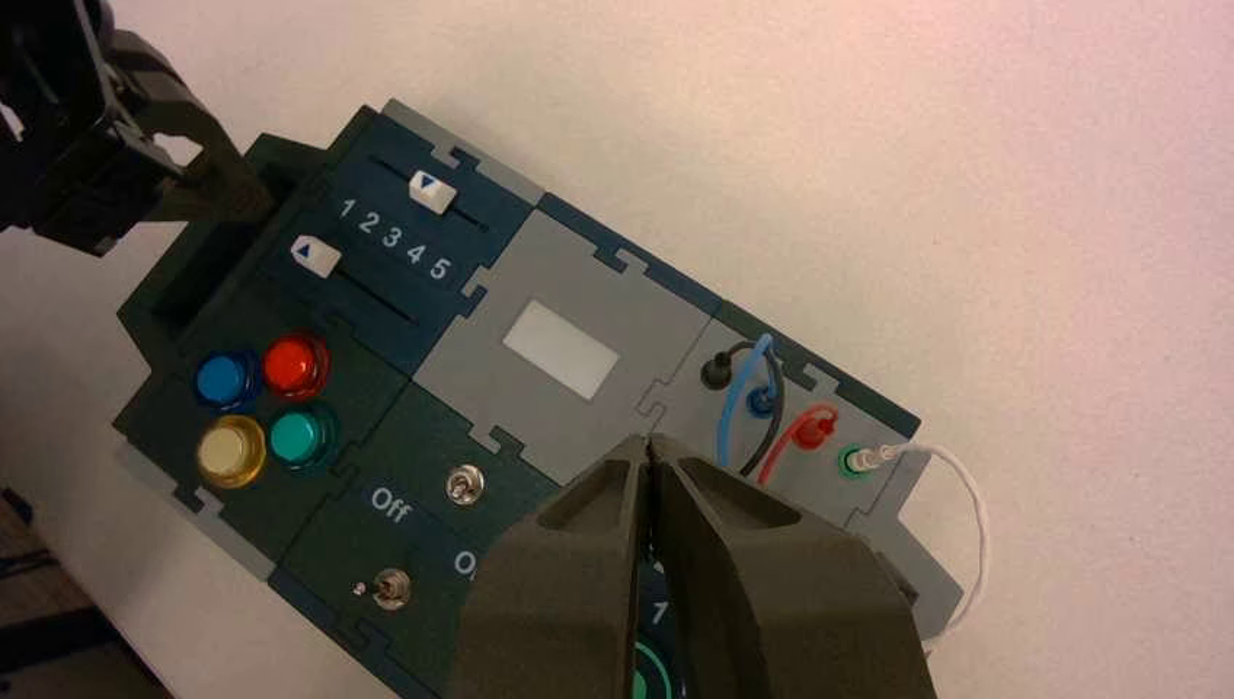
Assuming grippers parked at each side edge of the image and the closer one picks things up, will the left gripper pick up the blue button near (x=220, y=372)? yes
Would shoving the blue button near (x=220, y=372) leftward bring it closer to the middle of the picture? no
Gust hitting the red button near (x=297, y=357) on its centre-facing side: would it move right or left in the photo? left
